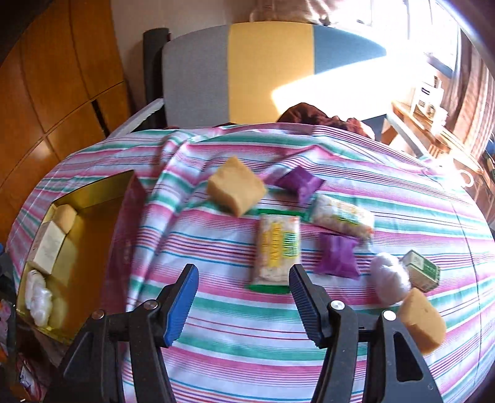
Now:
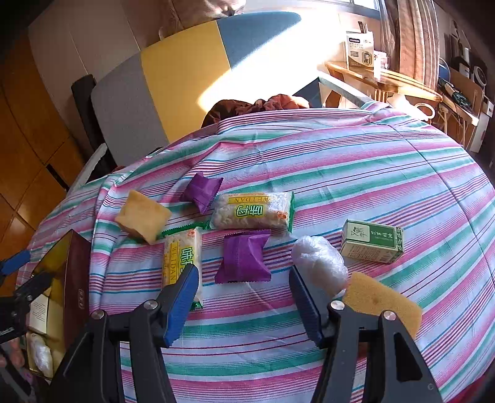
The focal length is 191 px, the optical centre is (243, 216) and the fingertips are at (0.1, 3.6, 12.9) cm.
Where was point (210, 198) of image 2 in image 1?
[310, 193]
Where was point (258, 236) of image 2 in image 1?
[353, 242]
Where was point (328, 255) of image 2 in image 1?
[401, 271]
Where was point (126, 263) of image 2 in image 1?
[202, 227]
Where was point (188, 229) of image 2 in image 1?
[288, 215]
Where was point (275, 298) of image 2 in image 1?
[353, 296]
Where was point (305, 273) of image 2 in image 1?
[381, 281]
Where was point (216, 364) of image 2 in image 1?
[295, 349]
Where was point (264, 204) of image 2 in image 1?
[357, 216]
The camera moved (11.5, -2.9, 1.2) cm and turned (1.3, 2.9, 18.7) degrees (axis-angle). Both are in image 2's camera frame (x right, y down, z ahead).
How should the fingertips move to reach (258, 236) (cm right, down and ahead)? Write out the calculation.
Same point in image 1: (353, 242)
Lens distortion: too large to triangulate
Depth by eye ≈ 20.1 cm
Right of the camera = (x - centre x) · depth / focal length = (258 - 243) · 20.1 / 191 = 1.6 cm
Down from the camera = (y - centre y) · depth / focal length = (236 - 216) · 20.1 / 191 = 2.1 cm
From the fingertips = (right, down, depth) - fingertips = (1.6, 2.1, 20.1) - (0.1, 3.6, 12.9) = (1.5, -1.5, 7.2) cm
Between the fingers? no
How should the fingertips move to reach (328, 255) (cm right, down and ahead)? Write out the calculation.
Same point in image 1: (401, 271)
Lens distortion: too large to triangulate
Depth by eye ≈ 15.9 cm
Right of the camera ≈ 7.7 cm
Down from the camera ≈ 3.5 cm
From the fingertips = (right, down, depth) - fingertips = (7.7, 3.5, 15.9) - (0.1, 3.6, 12.9) = (7.6, -0.1, 3.0) cm
Between the fingers? no
